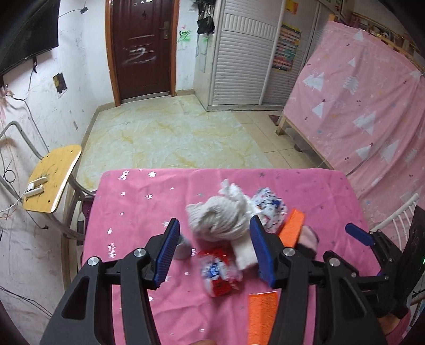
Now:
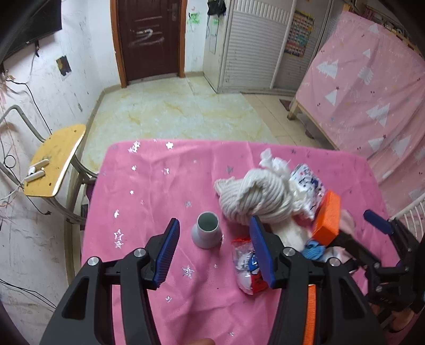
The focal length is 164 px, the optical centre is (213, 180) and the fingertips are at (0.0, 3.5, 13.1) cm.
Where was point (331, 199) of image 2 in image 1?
[293, 217]
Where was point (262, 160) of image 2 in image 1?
[222, 188]
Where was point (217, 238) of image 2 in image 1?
[187, 251]
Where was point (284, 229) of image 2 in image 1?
[241, 244]
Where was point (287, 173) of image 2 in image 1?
[243, 198]
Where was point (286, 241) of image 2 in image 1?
[242, 255]
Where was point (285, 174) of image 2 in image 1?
[241, 199]
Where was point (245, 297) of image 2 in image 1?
[210, 299]
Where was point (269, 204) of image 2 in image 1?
[223, 225]
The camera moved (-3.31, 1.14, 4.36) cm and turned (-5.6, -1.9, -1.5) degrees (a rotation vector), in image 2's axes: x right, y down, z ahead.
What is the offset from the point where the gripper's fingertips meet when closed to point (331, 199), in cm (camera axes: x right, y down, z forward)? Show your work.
Match in image 1: (293, 217)
Lens distortion: too large to triangulate
Depth by eye ≈ 18.0 cm
Right of the camera ≈ 16.2 cm
Down from the camera ≈ 2.6 cm
Offset = (right, down, depth) − fingertips = (16.2, 2.6, 18.0) − (0.0, 3.5, 13.1) = (16.2, -0.9, 4.9) cm
If I closed now, would that point be between the fingertips? no
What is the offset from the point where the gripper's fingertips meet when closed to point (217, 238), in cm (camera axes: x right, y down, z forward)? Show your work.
Match in image 1: (187, 251)
Lens distortion: too large to triangulate
Depth by eye ≈ 15.9 cm
Right of the camera ≈ 0.4 cm
Down from the camera ≈ 5.8 cm
Offset = (right, down, depth) − fingertips = (0.4, 5.8, 15.9) − (0.0, 3.5, 13.1) = (0.4, 2.3, 2.8) cm
If I closed now, would that point be between the fingertips? no
